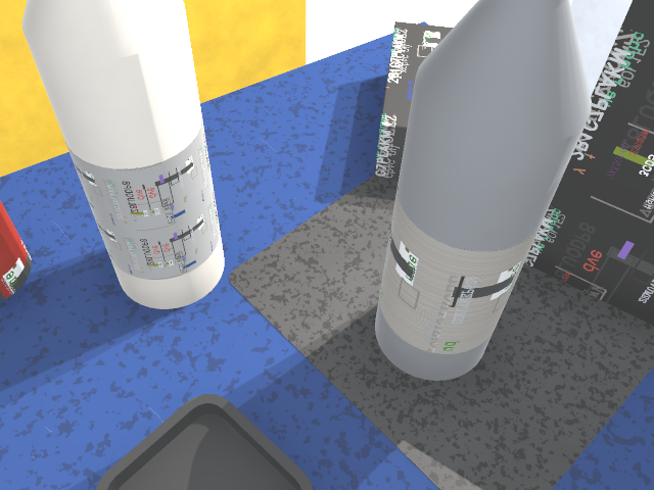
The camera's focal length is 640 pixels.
The spot at pixel (556, 234) farther than the spot at pixel (45, 28) by in centimeters? Roughly is fine.
18 centimetres
Which is farther from the spot the photo was taken from, the spot at pixel (500, 262) or the spot at pixel (584, 153)?
The spot at pixel (584, 153)
Say the depth of the spot at pixel (146, 483). Report lengths in centimeters. Roughly is fine.
42 centimetres
What depth does the camera see the spot at pixel (190, 95) at in centimeters? Roughly is fine.
38 centimetres
